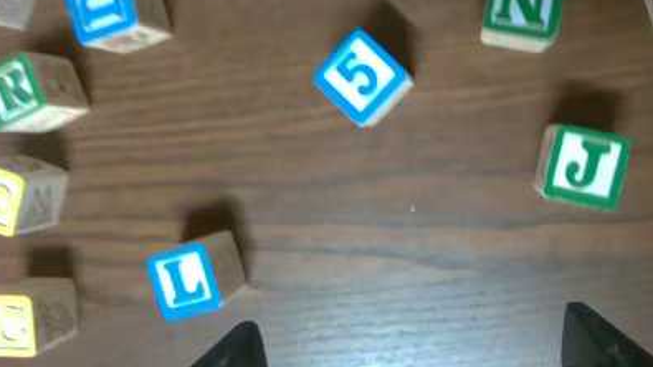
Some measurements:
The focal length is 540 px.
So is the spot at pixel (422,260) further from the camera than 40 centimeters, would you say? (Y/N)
N.
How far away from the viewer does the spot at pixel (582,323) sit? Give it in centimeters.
8.1 centimeters.
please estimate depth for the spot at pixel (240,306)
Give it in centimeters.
28.3 centimeters.
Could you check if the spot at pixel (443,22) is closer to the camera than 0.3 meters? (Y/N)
Y.
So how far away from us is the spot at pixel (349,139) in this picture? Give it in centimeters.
25.9 centimeters.
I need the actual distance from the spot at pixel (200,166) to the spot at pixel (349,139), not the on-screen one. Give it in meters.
0.078 meters.
